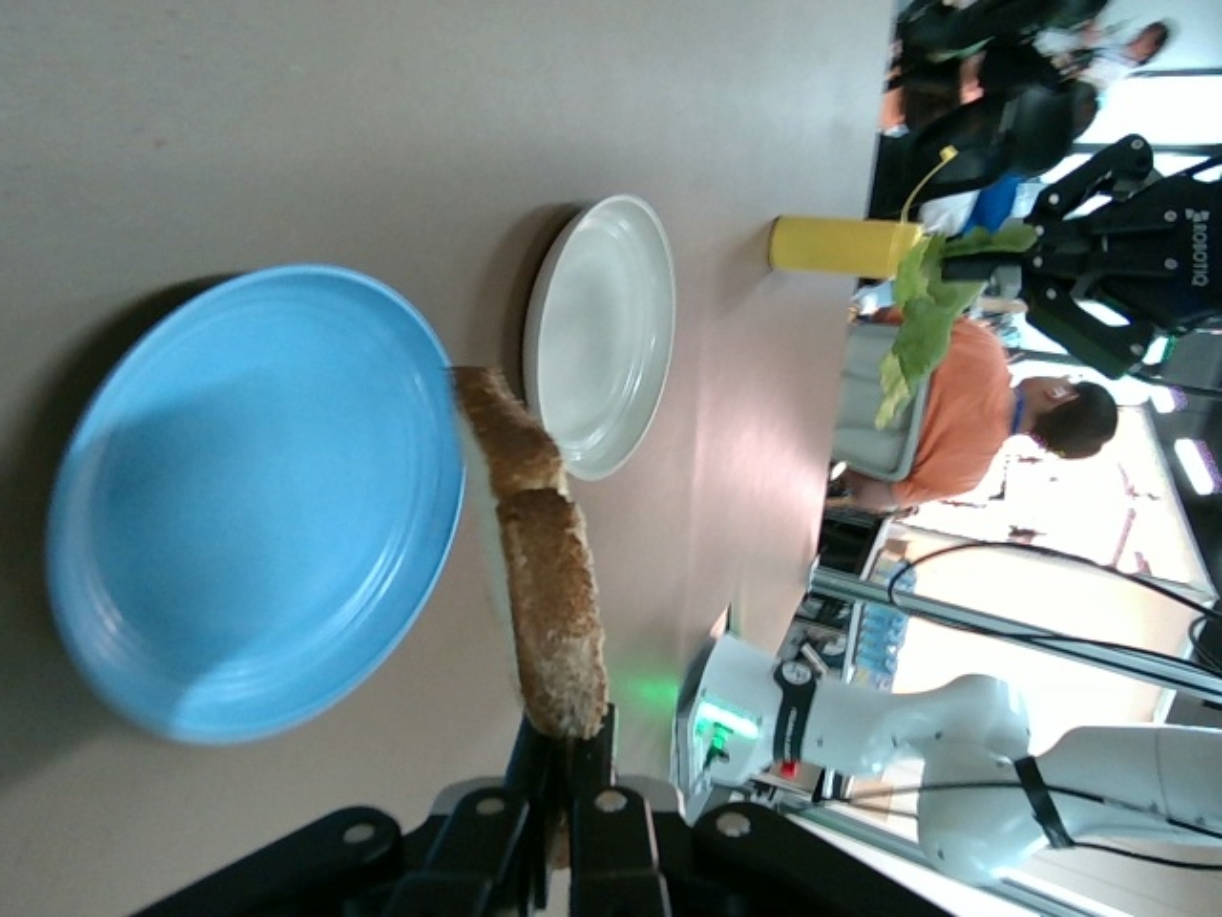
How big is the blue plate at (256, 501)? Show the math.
Actual size ≈ 19.8 cm
Edge pixels: (129, 718), (387, 287)
Size in pixels = √((387 - 129)² + (718 - 287)²) = 502 px
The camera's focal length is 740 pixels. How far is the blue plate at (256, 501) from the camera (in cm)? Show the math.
Depth = focal length · actual size / size in pixels = 740 · 19.8 / 502 = 29.2 cm
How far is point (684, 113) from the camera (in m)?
0.632
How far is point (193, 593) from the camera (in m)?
0.294
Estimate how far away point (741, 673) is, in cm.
98.5
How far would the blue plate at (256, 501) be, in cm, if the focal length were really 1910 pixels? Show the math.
Depth = focal length · actual size / size in pixels = 1910 · 19.8 / 502 = 75.3 cm
